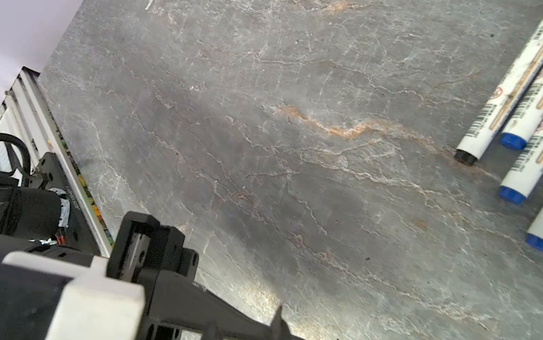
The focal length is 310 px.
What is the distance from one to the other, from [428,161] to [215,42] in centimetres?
24.6

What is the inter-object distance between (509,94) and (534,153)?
3.7 cm

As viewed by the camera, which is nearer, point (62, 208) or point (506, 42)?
point (506, 42)

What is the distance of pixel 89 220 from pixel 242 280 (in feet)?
0.777

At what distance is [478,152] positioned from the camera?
21.6 cm

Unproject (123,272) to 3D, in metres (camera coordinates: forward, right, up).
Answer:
(0.150, -0.074, -0.047)

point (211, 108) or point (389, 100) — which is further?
point (211, 108)

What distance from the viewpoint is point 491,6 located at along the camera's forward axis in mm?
239

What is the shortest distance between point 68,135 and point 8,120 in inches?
8.07

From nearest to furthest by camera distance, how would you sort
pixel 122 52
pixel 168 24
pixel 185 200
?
pixel 185 200 < pixel 168 24 < pixel 122 52

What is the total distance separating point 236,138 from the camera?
31.3 cm

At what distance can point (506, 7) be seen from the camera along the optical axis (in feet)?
0.770

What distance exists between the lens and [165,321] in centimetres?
13.9

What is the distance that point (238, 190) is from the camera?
0.990ft

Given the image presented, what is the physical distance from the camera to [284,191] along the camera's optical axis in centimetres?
28.2

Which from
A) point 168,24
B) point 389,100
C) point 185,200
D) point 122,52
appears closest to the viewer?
point 389,100

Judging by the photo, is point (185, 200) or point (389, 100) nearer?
point (389, 100)

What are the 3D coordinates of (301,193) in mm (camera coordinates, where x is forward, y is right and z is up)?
(275, 25, -18)

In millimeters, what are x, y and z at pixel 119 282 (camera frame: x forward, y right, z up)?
(90, -45, -31)

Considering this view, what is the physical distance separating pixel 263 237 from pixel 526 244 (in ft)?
0.590

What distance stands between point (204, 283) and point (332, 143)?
17.3 cm

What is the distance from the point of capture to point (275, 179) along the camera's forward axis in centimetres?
28.8

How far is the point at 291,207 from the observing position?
276mm
